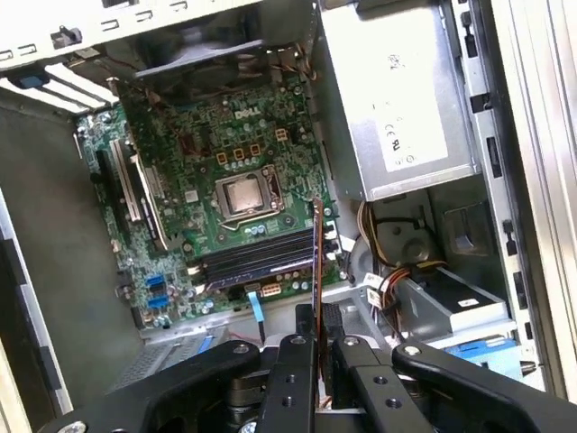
Measured from the camera, point (x=90, y=128) is 37.9 cm away.
Taking depth into account, point (x=65, y=373) and point (x=77, y=420) are 24.9 cm apart.
From where the picture was taken, point (x=65, y=373) is about 27.5 cm away.
